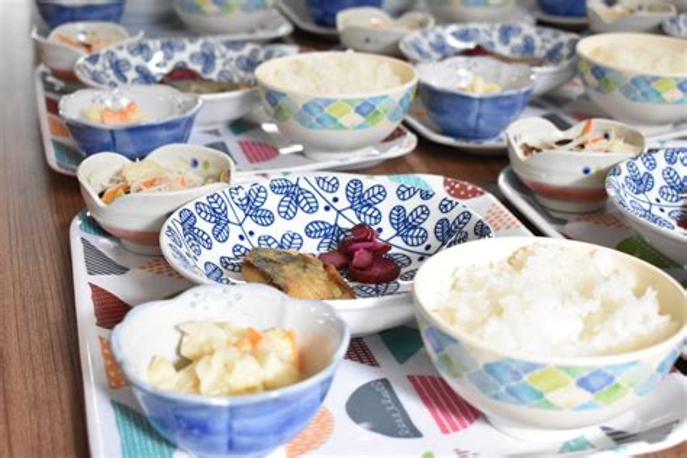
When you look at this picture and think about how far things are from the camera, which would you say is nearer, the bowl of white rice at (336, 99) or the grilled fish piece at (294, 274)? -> The grilled fish piece is closer.
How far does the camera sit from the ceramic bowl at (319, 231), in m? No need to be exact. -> Looks like 0.88 m.
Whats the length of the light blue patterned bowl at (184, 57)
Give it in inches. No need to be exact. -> Best guess, 7 in.
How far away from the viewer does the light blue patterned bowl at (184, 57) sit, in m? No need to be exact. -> Its depth is about 1.21 m.
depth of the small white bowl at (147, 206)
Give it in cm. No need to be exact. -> The camera is 85 cm from the small white bowl at (147, 206).
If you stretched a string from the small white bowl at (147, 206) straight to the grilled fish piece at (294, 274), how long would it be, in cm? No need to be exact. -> roughly 12 cm
